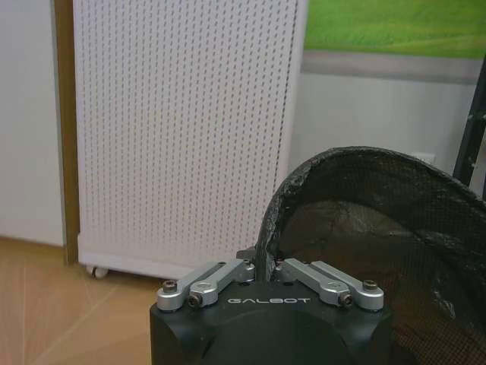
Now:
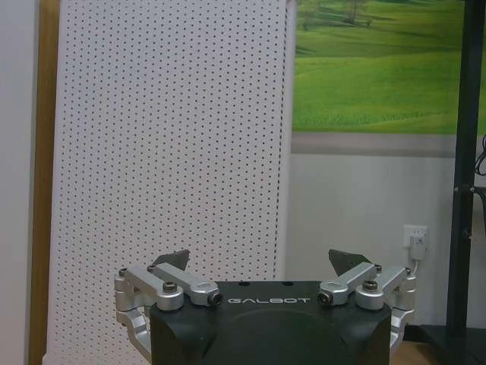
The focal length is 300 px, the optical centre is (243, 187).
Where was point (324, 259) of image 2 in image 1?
hidden
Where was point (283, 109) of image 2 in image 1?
[298, 14]
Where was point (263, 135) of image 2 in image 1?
[276, 41]
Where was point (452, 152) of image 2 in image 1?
[474, 78]
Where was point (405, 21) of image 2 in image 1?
out of view
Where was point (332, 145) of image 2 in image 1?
[350, 66]
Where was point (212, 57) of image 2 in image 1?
out of view
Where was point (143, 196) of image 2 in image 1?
[159, 98]
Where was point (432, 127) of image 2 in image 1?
[459, 50]
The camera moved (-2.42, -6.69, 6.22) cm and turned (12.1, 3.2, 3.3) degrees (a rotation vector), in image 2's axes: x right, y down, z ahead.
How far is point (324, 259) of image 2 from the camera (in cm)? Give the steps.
In image 1: hidden, so can't triangulate
Estimated depth ≈ 113.9 cm
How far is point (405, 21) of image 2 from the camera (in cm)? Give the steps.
In image 1: out of view, so can't triangulate
Estimated depth ≈ 109.1 cm
